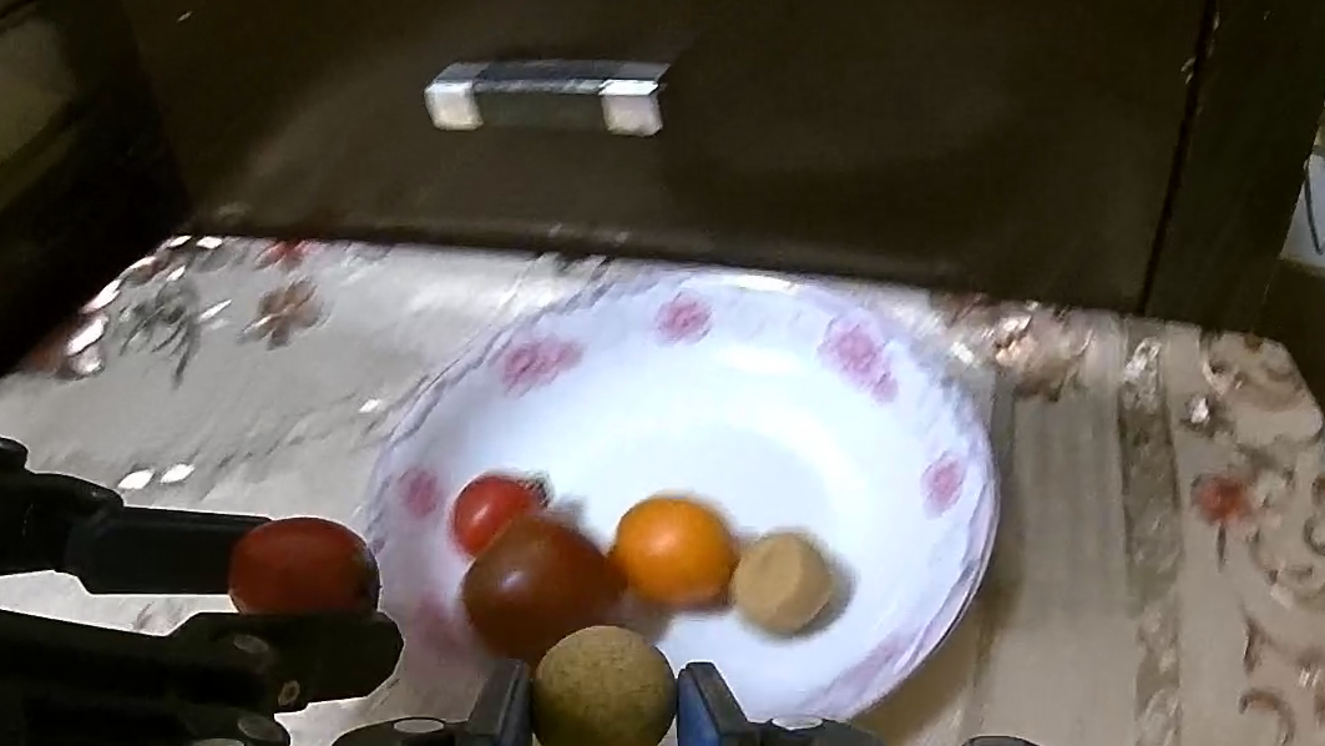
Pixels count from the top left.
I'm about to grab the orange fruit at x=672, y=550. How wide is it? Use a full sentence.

The physical width of the orange fruit at x=672, y=550 comes out to 33mm.

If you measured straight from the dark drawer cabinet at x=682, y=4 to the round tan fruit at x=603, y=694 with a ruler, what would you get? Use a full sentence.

The real-world distance between the dark drawer cabinet at x=682, y=4 and the round tan fruit at x=603, y=694 is approximately 243mm.

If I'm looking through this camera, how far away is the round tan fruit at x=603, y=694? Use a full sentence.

The depth of the round tan fruit at x=603, y=694 is 134mm.

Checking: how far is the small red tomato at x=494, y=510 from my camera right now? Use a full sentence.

The small red tomato at x=494, y=510 appears at a camera distance of 263mm.

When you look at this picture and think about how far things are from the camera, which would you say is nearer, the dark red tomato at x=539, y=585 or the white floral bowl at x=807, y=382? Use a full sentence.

Of the dark red tomato at x=539, y=585 and the white floral bowl at x=807, y=382, the camera is closer to the dark red tomato.

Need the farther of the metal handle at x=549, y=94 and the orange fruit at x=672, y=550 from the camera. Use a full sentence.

Looking at the metal handle at x=549, y=94 and the orange fruit at x=672, y=550, the one further back is the metal handle.

